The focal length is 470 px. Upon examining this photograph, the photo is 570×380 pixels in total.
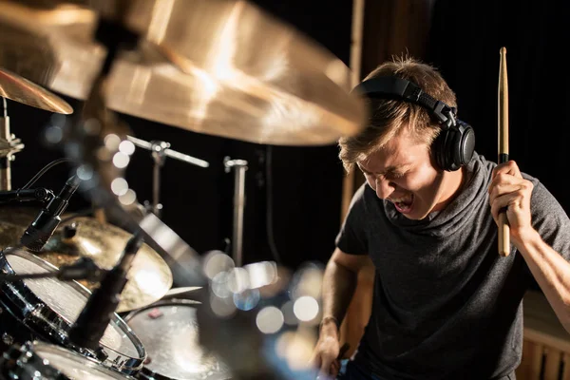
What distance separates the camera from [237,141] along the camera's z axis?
2.64 meters

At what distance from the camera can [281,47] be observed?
0.50 meters

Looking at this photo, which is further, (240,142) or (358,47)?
(240,142)

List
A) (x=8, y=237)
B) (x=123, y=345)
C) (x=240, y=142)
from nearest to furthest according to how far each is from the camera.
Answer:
(x=123, y=345) → (x=8, y=237) → (x=240, y=142)

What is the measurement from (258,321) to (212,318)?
226 mm

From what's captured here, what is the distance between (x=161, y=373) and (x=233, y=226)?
152 centimetres

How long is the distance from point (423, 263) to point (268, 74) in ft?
2.54

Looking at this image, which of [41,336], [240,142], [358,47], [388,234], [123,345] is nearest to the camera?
[41,336]

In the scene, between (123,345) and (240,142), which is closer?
(123,345)

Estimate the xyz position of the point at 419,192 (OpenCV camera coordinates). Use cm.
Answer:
(30, 1, 106)

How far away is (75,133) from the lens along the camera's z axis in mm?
489

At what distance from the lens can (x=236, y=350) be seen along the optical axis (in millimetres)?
1199

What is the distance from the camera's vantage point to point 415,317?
116cm

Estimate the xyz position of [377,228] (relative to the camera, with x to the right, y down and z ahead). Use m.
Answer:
(0.25, 0.10, 1.27)

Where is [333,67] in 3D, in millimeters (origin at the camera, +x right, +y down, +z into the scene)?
(57, -143, 548)

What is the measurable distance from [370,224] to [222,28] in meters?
0.91

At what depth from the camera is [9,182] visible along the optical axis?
1154mm

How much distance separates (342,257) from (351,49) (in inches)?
46.7

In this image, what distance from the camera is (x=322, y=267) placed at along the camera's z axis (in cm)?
270

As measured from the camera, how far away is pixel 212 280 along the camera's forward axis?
0.51 metres

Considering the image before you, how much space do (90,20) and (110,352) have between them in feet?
1.62

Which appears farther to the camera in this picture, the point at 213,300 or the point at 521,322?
the point at 521,322

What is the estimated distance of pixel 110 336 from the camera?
0.86 meters
